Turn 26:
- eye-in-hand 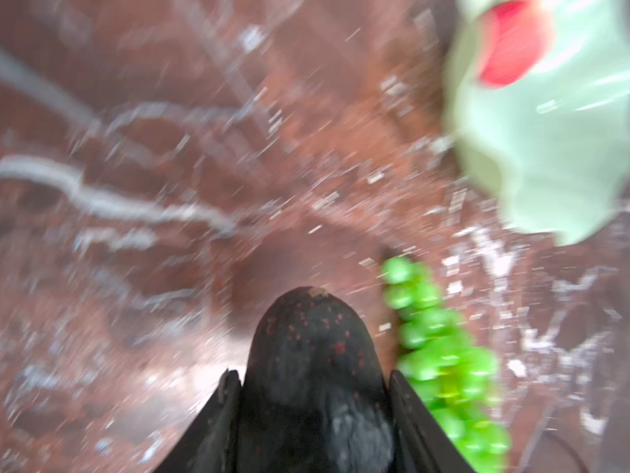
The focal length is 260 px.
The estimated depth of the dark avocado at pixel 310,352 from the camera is 8 centimetres.
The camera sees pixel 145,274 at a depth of 15 centimetres.
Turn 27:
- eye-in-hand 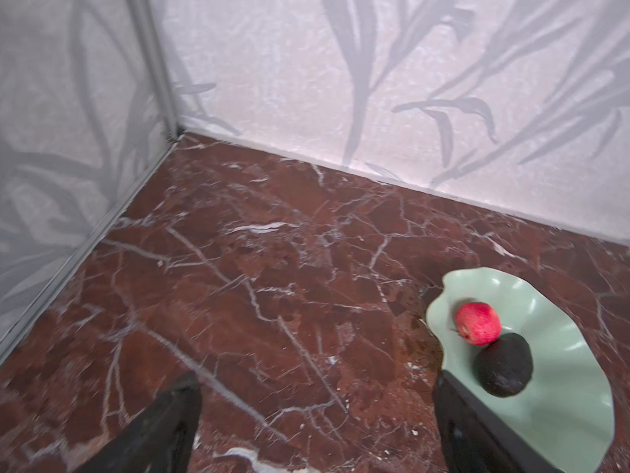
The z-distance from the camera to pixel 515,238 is 54 centimetres.
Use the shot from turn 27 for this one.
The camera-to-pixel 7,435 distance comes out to 27 centimetres.
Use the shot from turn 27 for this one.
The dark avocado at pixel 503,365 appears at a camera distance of 33 centimetres.
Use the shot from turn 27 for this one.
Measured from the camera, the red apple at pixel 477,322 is 36 centimetres away.
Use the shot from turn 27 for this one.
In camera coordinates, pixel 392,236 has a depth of 49 centimetres.
